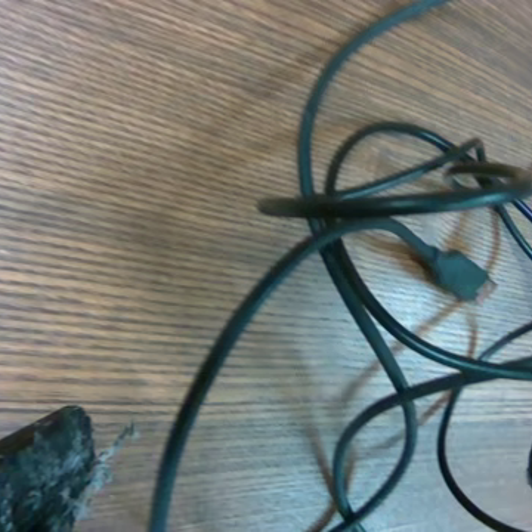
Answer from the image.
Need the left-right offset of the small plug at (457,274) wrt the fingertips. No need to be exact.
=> right by 6 cm
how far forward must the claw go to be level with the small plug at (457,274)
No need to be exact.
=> 10 cm
